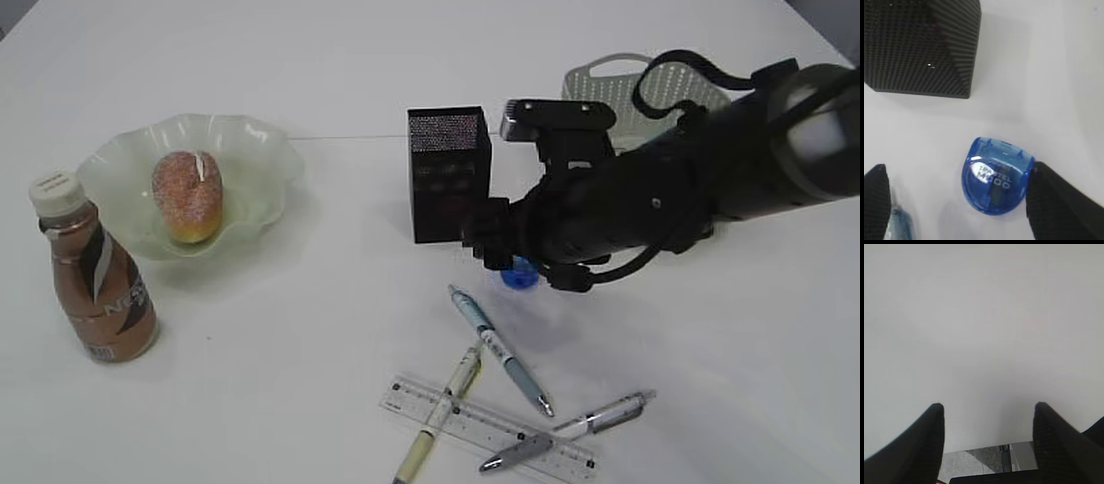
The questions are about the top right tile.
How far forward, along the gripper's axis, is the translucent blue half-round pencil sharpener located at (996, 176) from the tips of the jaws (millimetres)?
22 millimetres or so.

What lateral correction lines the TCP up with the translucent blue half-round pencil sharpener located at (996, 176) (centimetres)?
Should be 2.2 centimetres to the right.

